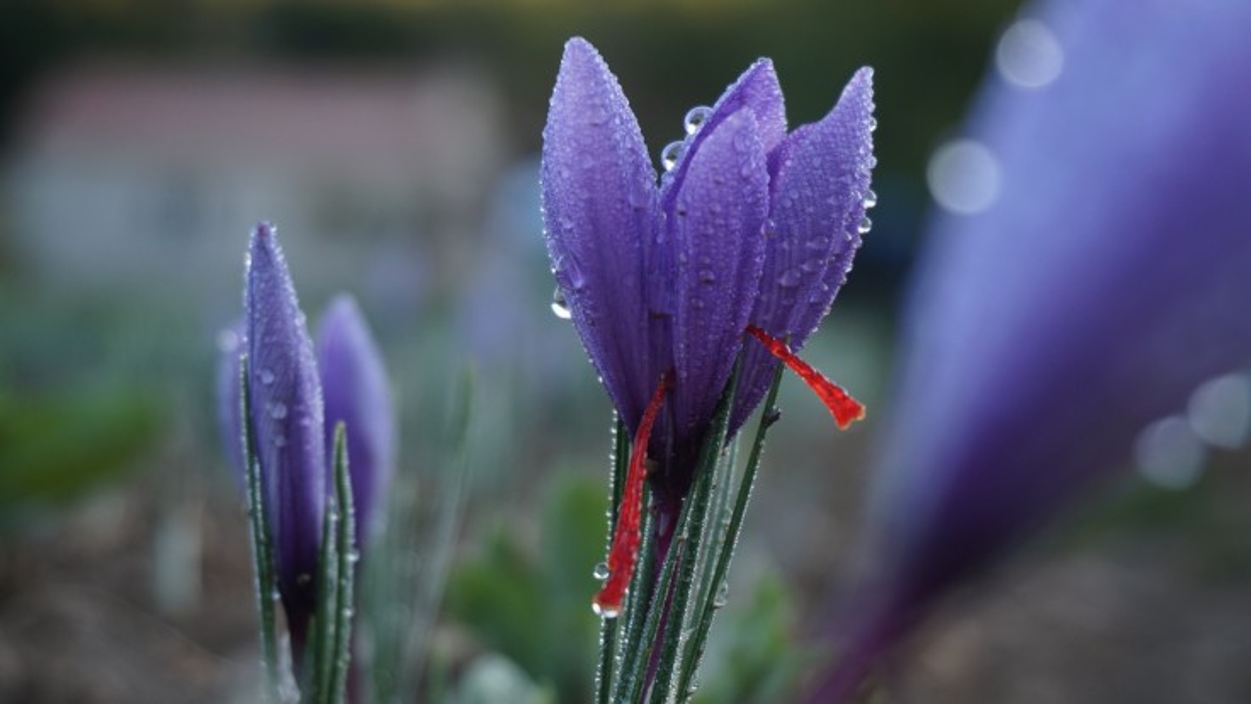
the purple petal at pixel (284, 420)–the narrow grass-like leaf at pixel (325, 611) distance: 18 millimeters
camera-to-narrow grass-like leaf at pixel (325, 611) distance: 181 millimeters
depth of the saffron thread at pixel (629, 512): 163 millimeters
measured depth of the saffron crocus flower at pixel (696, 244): 165 millimeters
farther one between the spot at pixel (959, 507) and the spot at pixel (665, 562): the spot at pixel (959, 507)
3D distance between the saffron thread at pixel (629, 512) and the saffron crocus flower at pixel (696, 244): 23 millimeters
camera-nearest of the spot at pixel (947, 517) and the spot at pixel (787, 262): the spot at pixel (787, 262)
